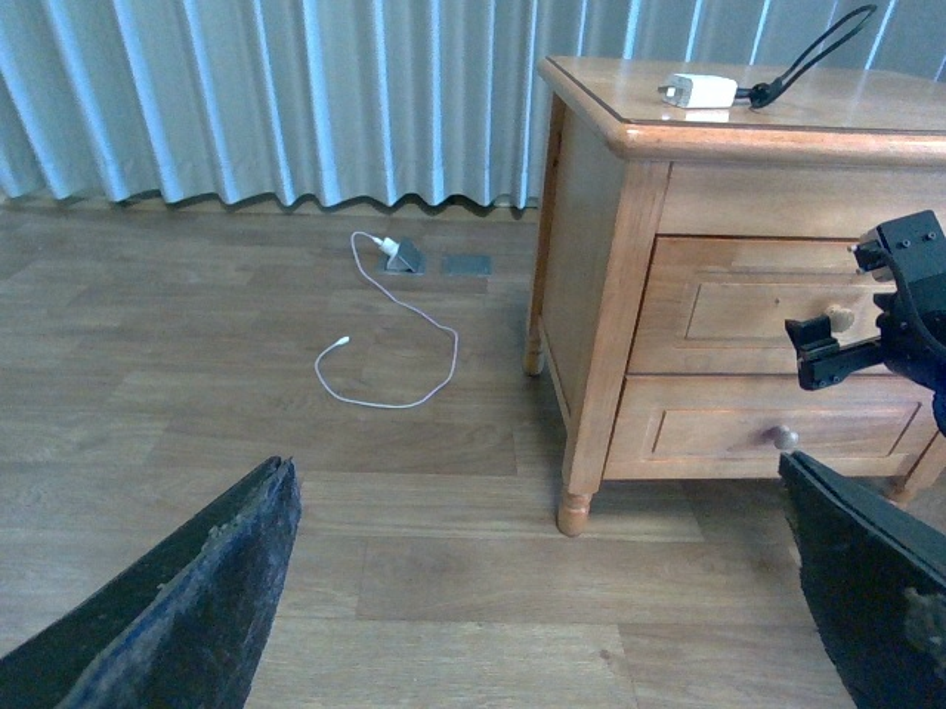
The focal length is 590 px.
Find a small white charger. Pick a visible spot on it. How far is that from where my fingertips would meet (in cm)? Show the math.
Where the fingertips would meet: pixel (524, 486), depth ≈ 10.2 cm
Small white charger: pixel (701, 90), depth ≈ 49.7 cm
Ahead = object depth - fingertip depth = 49.7 - 10.2 = 39.5 cm
Right of the fingertips ≈ 18.5 cm
Down from the fingertips ≈ -25.2 cm
Total distance = sqrt(ahead^2 + right^2 + down^2) = sqrt(39.5^2 + 18.5^2 + (-25.2)^2) = 50.4 cm
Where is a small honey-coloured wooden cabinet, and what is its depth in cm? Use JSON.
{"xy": [584, 266], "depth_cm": 62.7}
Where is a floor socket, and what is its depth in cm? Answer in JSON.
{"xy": [402, 260], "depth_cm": 144.7}
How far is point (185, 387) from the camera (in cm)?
101.7
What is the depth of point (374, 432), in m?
0.931
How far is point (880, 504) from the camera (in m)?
0.081
